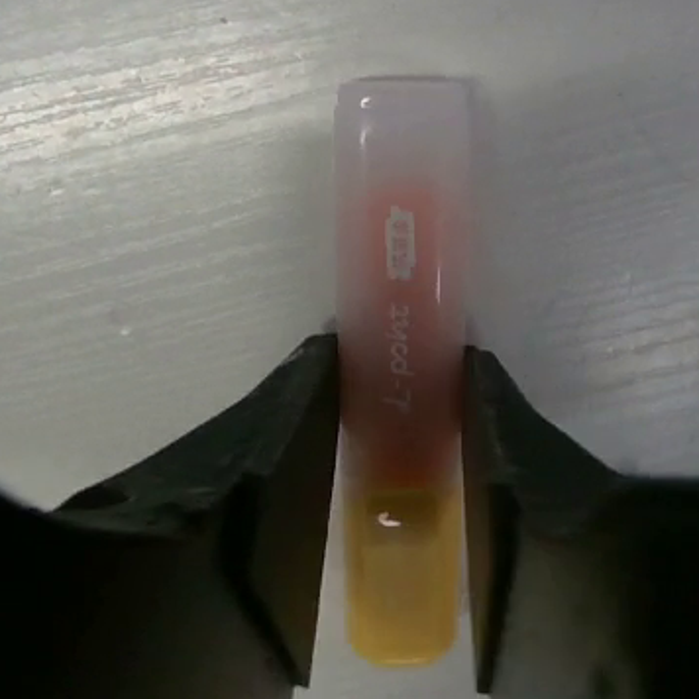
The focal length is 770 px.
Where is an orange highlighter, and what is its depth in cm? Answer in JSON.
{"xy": [401, 128], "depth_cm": 13.5}
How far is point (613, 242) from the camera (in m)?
0.149
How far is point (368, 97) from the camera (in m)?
0.133
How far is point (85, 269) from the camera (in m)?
0.146
